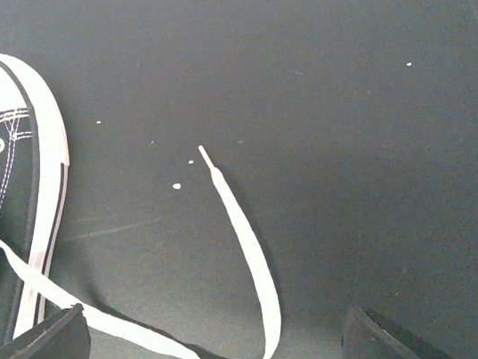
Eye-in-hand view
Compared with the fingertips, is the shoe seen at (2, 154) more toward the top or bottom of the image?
Top.
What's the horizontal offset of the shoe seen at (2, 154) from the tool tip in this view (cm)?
Left: 14 centimeters.
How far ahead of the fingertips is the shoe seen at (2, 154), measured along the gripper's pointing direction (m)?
0.14 meters.
